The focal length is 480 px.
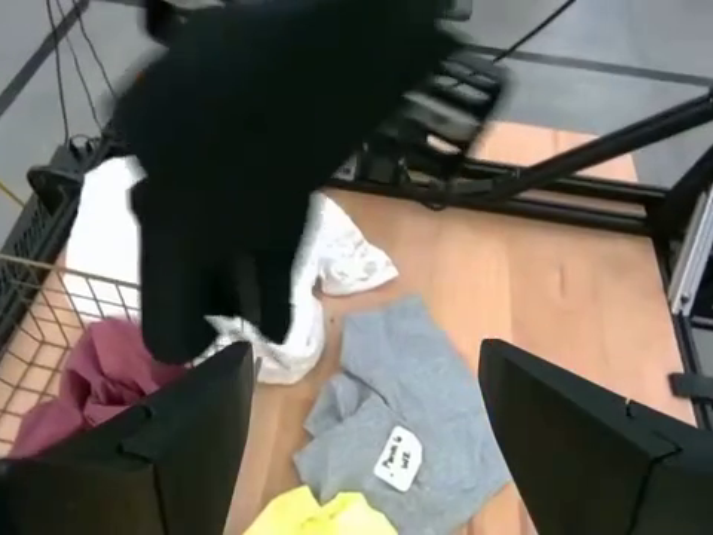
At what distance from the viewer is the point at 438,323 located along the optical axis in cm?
54.6

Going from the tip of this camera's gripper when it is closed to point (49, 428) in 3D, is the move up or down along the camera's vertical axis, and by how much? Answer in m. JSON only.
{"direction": "down", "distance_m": 0.111}

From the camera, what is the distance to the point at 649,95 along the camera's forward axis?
2.239 m

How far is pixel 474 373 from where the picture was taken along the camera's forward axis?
518mm

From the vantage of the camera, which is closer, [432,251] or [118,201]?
[118,201]

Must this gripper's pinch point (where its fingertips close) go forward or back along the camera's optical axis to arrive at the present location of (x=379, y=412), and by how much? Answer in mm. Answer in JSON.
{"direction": "forward", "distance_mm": 354}

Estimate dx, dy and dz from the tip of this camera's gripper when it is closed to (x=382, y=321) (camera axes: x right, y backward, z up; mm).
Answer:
(26, -420, -39)

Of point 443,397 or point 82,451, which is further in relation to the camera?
point 443,397

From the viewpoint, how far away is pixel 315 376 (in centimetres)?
49.7

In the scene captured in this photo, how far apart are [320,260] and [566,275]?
301 millimetres

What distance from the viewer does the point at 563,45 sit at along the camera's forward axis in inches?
94.51

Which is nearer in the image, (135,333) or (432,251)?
(135,333)

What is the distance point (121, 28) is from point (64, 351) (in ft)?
7.359

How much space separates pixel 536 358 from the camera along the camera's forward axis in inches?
3.79

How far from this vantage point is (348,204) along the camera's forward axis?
0.627 meters

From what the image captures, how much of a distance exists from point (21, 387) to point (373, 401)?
1.161 ft

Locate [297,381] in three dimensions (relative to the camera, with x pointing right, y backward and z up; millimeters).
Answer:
(-61, -492, -117)

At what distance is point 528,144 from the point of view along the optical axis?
28.17 inches

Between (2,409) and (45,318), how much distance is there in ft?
0.328

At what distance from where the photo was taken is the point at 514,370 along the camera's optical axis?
0.300ft

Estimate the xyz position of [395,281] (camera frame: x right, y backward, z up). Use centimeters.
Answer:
(4.5, -57.0, -1.7)

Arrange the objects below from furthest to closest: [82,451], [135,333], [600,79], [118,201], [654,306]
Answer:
[600,79], [654,306], [118,201], [135,333], [82,451]

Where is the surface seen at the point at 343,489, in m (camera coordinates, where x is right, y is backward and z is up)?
(-0.012, -0.429, -0.200)

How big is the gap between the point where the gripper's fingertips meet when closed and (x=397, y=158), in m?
0.157

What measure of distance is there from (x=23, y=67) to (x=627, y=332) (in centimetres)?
245.7

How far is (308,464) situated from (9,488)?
43.6 cm

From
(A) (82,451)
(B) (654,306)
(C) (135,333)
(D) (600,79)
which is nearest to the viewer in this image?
(A) (82,451)
